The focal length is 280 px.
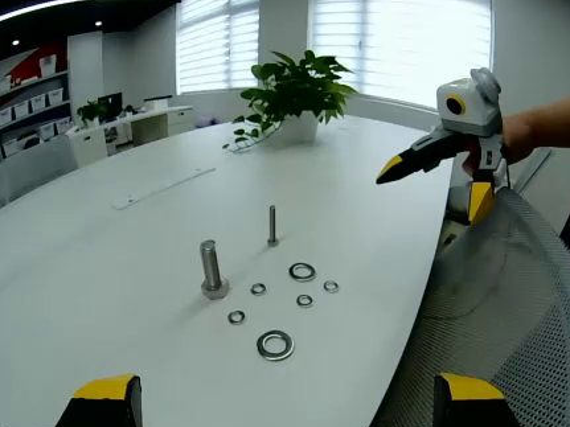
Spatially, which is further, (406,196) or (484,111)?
(406,196)

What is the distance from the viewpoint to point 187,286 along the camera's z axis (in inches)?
12.06

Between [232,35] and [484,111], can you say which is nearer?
[484,111]

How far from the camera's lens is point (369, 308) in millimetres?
290

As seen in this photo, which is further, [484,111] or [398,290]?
[398,290]

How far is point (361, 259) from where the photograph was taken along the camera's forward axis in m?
0.373

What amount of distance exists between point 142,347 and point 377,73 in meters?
3.058

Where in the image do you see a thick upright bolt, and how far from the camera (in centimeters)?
(213, 267), 28.6 centimeters

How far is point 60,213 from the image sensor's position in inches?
18.60

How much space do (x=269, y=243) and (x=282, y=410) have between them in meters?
0.241

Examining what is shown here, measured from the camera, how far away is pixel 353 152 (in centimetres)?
92.8

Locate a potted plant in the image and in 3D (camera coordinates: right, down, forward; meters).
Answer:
(294,93), at (0.033, -0.425, 0.924)

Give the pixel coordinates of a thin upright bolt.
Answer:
[273,225]

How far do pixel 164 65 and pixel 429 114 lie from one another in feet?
13.219

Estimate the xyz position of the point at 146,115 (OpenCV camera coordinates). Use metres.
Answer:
(-1.350, -1.023, 2.440)

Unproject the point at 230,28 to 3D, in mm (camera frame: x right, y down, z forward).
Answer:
(-742, -2720, 3377)

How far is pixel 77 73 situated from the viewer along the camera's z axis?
3.186 m

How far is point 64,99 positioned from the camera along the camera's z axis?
10.462 feet

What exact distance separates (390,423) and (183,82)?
488.3 cm

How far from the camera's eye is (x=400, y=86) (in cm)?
249.6
